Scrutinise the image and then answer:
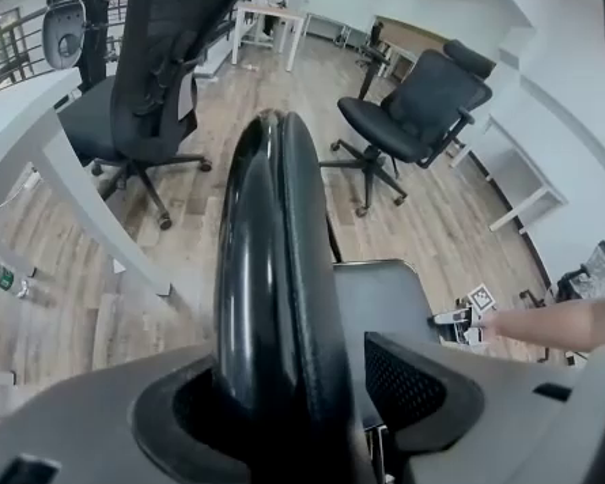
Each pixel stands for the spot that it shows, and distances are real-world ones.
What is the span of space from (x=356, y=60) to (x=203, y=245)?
551.2 centimetres

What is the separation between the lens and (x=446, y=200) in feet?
5.020

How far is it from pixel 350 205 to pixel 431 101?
2.731ft

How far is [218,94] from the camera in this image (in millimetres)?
1501

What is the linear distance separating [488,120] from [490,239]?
124.6cm

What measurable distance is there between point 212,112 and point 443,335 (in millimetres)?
1883

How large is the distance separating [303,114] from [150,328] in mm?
1830

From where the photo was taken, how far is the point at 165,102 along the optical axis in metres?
0.492

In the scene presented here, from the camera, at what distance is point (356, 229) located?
3.655 ft

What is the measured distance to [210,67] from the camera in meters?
1.643

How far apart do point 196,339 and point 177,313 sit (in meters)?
0.122

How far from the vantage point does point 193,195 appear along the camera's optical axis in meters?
0.955

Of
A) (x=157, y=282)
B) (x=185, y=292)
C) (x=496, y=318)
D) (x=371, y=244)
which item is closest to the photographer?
(x=496, y=318)

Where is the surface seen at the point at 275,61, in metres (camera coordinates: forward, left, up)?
(2.295, 0.405, 2.516)

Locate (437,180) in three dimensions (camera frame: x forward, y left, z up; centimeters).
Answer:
(165.9, -126.0, 58.0)

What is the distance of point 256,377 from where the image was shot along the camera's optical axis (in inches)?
2.75

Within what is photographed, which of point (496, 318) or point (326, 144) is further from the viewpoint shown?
point (326, 144)

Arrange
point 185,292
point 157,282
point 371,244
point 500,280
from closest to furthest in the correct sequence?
point 157,282 < point 185,292 < point 371,244 < point 500,280

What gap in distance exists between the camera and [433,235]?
125.7 cm

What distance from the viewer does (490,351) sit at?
0.959m

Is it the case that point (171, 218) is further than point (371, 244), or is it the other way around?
point (371, 244)

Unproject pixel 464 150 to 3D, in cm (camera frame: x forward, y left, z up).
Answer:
(178.4, -179.0, 102.0)
